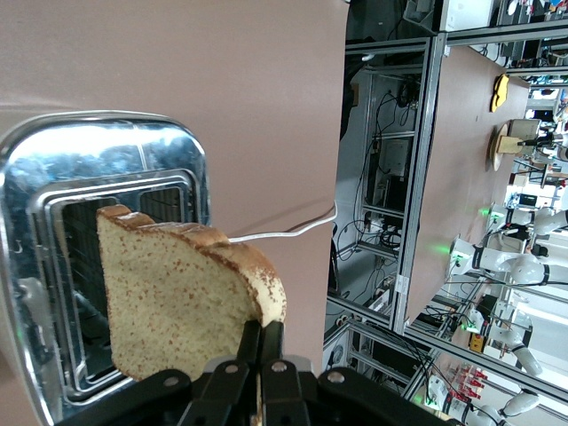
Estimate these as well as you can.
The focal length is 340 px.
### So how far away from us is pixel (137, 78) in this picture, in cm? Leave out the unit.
40.6

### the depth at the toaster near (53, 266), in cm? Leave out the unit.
21.6

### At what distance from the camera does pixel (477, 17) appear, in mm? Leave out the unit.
1361

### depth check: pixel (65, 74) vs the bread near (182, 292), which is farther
pixel (65, 74)

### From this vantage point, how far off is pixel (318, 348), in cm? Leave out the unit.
90.1

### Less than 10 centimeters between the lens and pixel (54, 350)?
no

